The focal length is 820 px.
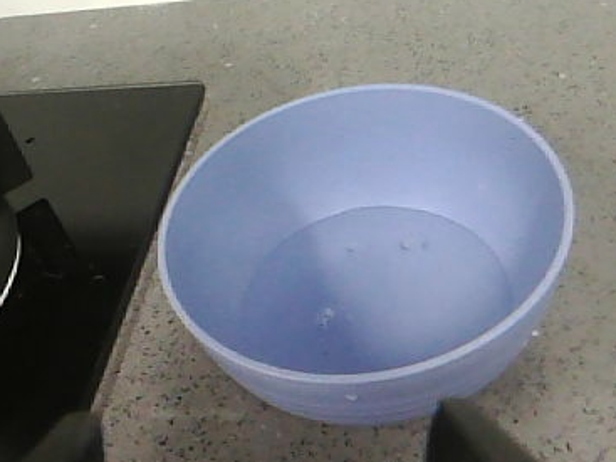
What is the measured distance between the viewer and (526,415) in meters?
0.31

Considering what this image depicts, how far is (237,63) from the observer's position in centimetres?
50.8

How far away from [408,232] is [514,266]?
0.172 ft

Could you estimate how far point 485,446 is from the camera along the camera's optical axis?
0.10m

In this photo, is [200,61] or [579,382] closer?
[579,382]

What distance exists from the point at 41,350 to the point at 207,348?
0.14 m

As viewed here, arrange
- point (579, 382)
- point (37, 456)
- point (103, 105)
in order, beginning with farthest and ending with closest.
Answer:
point (103, 105)
point (579, 382)
point (37, 456)

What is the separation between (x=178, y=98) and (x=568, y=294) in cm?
25.5

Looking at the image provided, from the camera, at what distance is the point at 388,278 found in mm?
349

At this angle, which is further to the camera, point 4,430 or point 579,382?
point 4,430

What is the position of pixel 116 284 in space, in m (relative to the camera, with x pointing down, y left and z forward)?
(0.026, 0.092, 0.390)

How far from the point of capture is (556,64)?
17.73 inches

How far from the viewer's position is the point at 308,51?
503 millimetres

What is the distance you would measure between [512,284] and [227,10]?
314mm

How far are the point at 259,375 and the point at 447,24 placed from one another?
1.010ft

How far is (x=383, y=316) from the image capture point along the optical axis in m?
0.34

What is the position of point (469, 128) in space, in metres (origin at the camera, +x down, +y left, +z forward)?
(-0.041, -0.064, 0.333)

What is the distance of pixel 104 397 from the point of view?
1.144 feet

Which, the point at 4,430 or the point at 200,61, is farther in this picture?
the point at 200,61

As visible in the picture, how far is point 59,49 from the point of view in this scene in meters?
0.56

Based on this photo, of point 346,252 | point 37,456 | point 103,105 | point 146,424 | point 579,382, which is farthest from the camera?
point 103,105

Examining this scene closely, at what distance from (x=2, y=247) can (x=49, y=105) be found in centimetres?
12.8

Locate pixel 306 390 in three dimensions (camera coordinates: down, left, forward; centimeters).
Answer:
(5.0, 0.1, 25.5)
